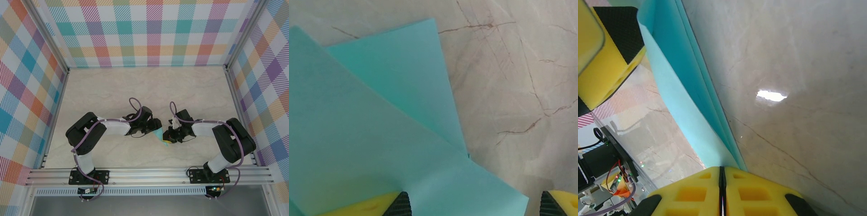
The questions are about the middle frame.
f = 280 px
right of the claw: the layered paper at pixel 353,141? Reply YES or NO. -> NO
